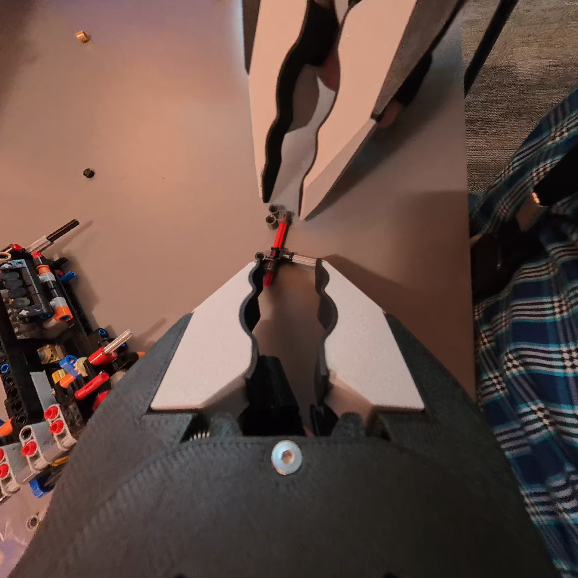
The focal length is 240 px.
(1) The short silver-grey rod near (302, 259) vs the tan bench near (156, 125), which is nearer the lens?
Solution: the short silver-grey rod
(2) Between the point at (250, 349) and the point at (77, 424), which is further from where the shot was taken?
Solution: the point at (77, 424)
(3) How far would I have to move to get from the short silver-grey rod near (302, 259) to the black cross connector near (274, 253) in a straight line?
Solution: 18 millimeters
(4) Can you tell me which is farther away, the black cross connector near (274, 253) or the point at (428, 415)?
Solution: the black cross connector near (274, 253)
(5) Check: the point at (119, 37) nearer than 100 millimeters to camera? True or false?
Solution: false
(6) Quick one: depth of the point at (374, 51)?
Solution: 100 millimeters
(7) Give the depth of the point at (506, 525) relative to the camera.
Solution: 44 millimeters
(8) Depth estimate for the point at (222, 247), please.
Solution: 171 millimeters
